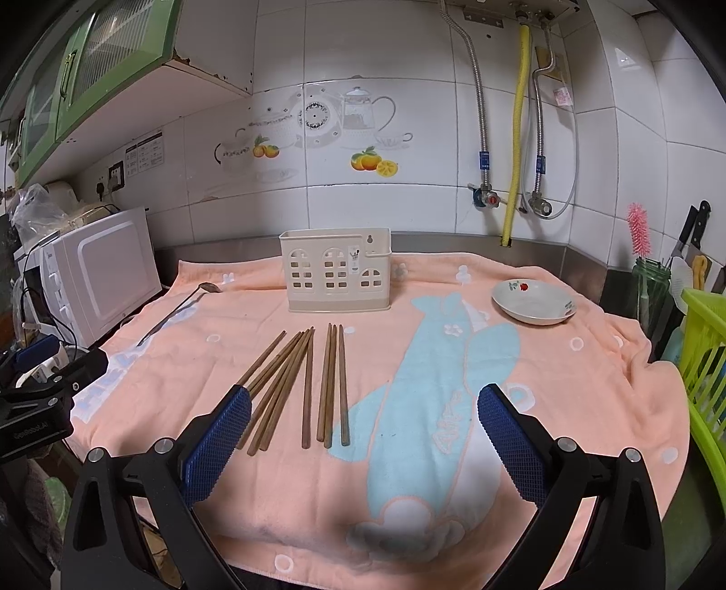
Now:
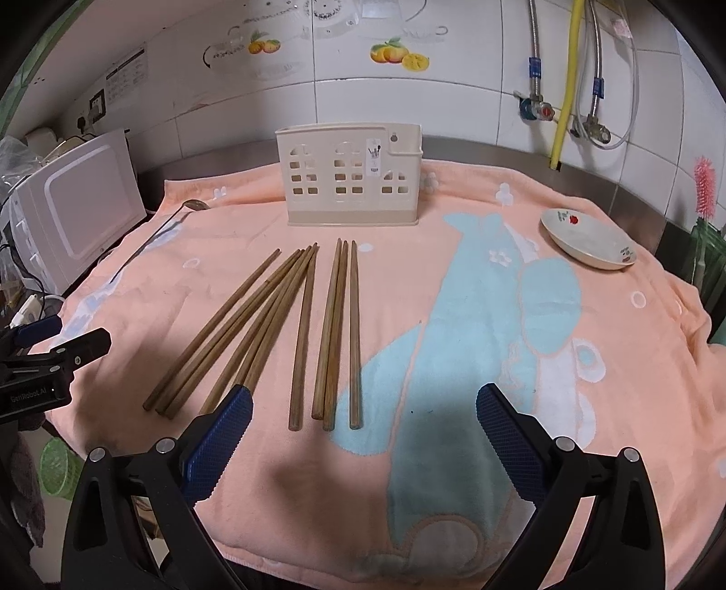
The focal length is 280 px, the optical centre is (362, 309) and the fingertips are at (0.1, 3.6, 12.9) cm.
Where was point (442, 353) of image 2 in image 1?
[402, 400]
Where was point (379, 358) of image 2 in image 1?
[359, 405]
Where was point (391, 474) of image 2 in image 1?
[369, 472]
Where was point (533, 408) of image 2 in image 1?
[469, 433]
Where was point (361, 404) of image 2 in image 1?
[348, 431]
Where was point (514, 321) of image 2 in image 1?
[457, 376]
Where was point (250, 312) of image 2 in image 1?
[267, 377]
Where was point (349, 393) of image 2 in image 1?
[340, 424]
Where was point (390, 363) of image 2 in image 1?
[367, 408]
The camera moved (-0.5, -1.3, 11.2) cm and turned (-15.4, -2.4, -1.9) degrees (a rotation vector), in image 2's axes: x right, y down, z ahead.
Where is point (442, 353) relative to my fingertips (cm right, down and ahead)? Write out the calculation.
Same point in image 1: (402, 400)
Lens distortion: small
With the camera's turn undone = (402, 400) rotated by (15.4, 2.4, 1.9) degrees = (410, 323)
Parallax in x = 410 - 442 = -32 px
Pixels from centre = 410 - 362 = 48 px
Depth = (focal length * move right - pixels from centre * move ahead) / parallax = (280 * (-0.5) - 48 * 11.2) / (-32) = (-140 - 537.6) / (-32) = -677.6 / (-32) = 21.2 cm
Right of the camera ≈ 6.3 cm
Down from the camera ≈ 3.5 cm
Offset = (right, down, depth) - fingertips = (6.3, 3.5, 21.2) - (0.1, 3.6, 12.9) = (6.2, -0.1, 8.3) cm
If I closed now, would that point be between the fingertips? no
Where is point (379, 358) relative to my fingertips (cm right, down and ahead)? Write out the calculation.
Same point in image 1: (359, 405)
Lens distortion: too large to triangulate
Estimated depth ≈ 21.3 cm
Right of the camera = (x - centre x) * depth / focal length = (379 - 362) * 21.3 / 280 = 1.3 cm
Down from the camera = (y - centre y) * depth / focal length = (358 - 309) * 21.3 / 280 = 3.7 cm
Offset = (right, down, depth) - fingertips = (1.3, 3.7, 21.3) - (0.1, 3.6, 12.9) = (1.2, 0.1, 8.4) cm
If I closed now, would that point be between the fingertips? no
